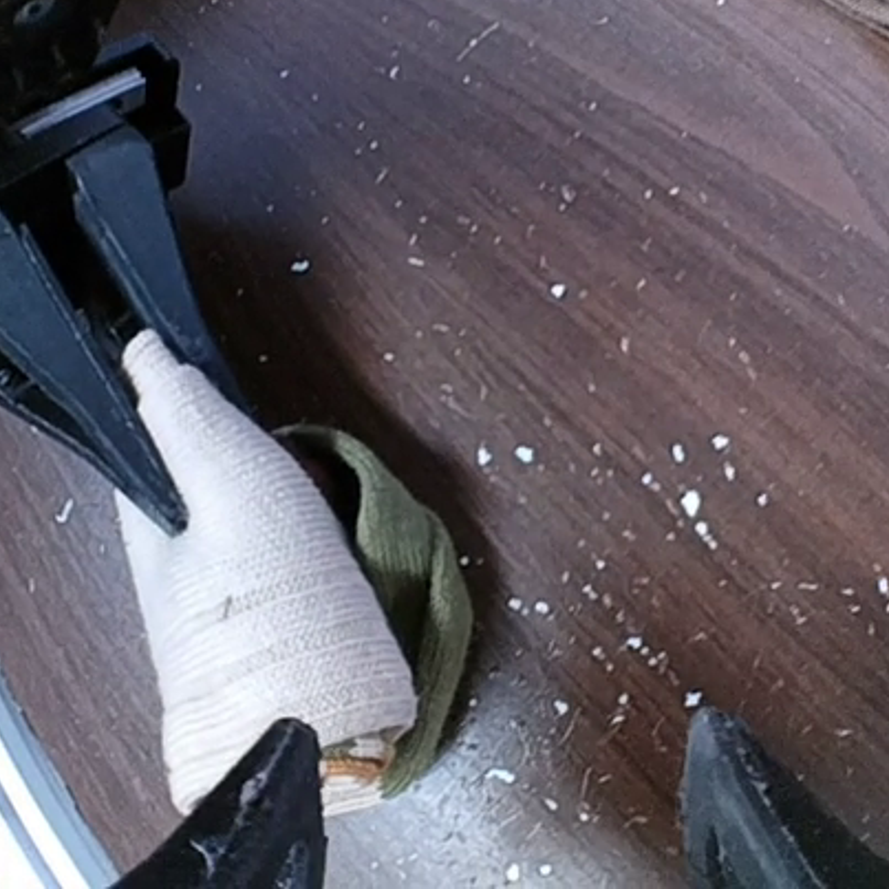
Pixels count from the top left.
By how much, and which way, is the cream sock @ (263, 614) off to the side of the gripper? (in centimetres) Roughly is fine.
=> Roughly 4 centimetres to the left for the cream sock @ (263, 614).
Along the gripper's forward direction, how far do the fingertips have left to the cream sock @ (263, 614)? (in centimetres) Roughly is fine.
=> About 3 centimetres, forward only.
